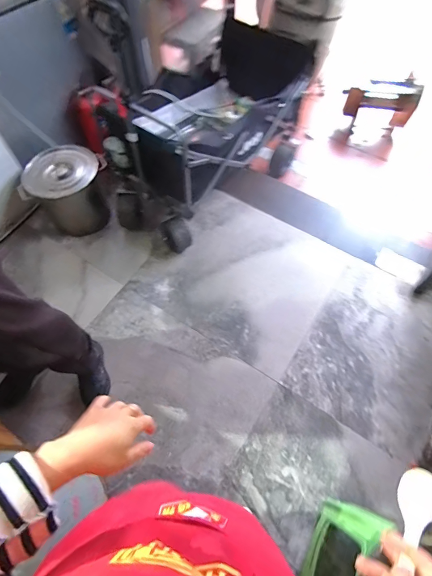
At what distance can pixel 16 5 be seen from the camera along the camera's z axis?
3.864ft

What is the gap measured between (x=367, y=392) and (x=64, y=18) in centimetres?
184.8

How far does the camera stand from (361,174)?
80.13 inches

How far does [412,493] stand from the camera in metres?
0.43

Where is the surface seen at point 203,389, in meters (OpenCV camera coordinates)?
(-0.047, 0.389, 1.335)

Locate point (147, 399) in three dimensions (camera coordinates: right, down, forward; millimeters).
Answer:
(-259, 422, 1324)

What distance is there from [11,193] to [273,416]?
56.44 inches

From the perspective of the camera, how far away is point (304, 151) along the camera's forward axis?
6.837ft

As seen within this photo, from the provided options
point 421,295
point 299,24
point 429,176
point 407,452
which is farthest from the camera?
point 429,176

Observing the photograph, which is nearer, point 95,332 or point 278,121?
point 95,332

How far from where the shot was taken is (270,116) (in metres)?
1.54

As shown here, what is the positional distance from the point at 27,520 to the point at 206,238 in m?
1.43

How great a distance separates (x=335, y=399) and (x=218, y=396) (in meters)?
0.44

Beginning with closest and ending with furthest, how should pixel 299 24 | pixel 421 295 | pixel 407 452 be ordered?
pixel 407 452 < pixel 421 295 < pixel 299 24

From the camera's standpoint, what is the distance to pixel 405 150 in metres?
2.10

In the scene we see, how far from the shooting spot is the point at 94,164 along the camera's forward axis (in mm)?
1461

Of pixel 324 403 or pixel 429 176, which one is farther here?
pixel 429 176

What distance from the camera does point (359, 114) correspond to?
6.964ft

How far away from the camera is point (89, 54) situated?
60.04 inches

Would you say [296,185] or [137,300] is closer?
[137,300]

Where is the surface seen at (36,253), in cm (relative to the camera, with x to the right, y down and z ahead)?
(-81.2, -15.5, 158.0)

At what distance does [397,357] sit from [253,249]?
756 mm

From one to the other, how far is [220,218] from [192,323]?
1.833 ft
